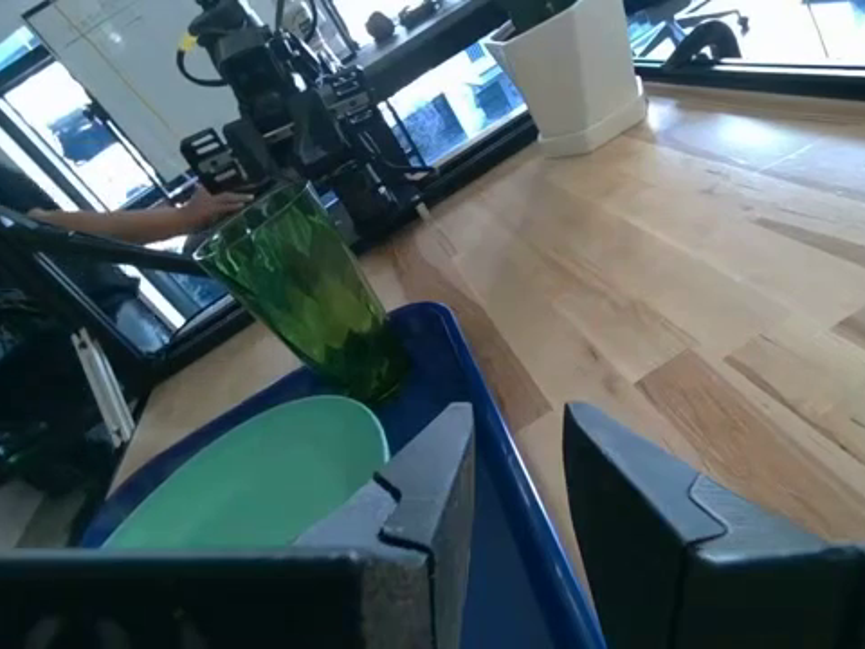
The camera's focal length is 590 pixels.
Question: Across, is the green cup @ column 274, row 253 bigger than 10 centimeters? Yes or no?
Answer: no

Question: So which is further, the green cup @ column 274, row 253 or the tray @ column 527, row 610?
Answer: green cup

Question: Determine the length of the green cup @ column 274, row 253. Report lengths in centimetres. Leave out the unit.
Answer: 16.5

